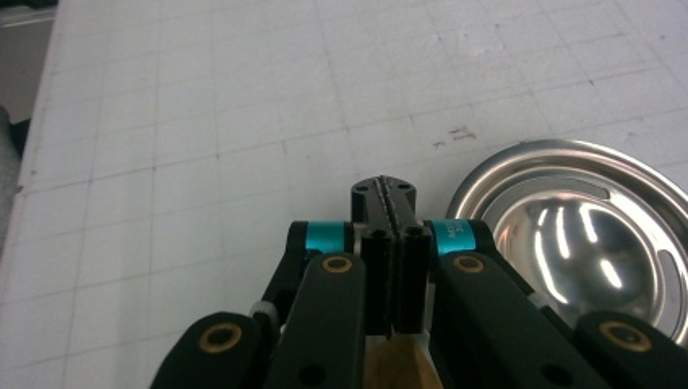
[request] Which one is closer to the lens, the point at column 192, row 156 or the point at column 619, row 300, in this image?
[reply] It looks like the point at column 619, row 300 is nearer.
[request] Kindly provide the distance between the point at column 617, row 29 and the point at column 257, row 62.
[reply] Roughly 14.7 centimeters.
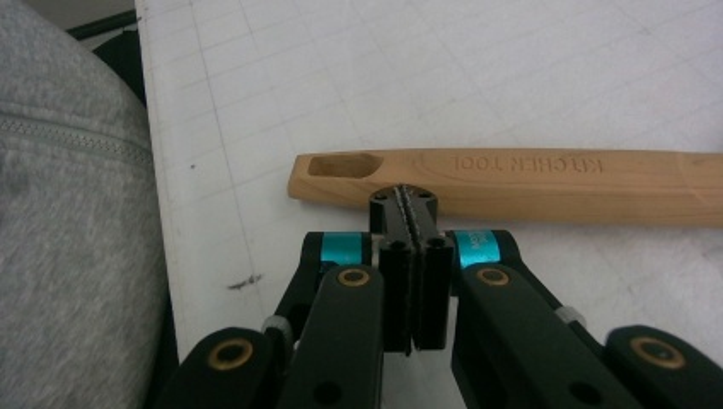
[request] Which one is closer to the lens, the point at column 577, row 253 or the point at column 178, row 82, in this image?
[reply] It looks like the point at column 577, row 253 is nearer.
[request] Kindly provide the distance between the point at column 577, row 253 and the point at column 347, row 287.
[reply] Roughly 7.4 centimeters.
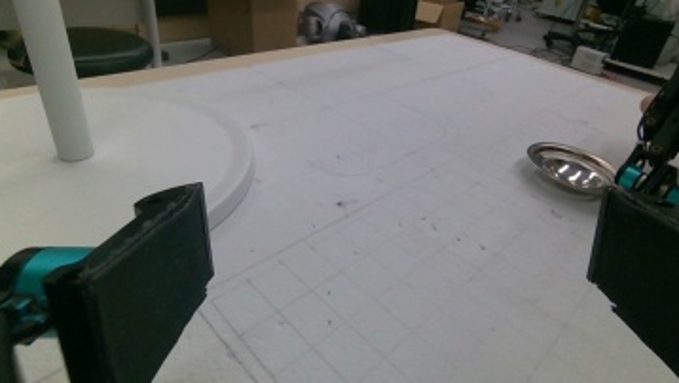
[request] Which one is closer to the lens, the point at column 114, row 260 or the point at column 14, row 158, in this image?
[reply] It looks like the point at column 114, row 260 is nearer.
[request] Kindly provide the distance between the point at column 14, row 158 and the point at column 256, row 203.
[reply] Roughly 14.5 centimeters.
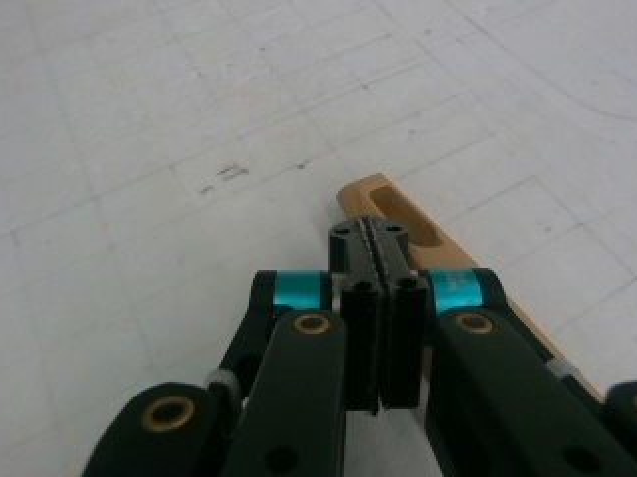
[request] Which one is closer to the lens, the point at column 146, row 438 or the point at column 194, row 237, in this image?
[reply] It looks like the point at column 146, row 438 is nearer.
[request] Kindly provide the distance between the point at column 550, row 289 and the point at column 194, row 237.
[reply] Roughly 9.5 centimeters.
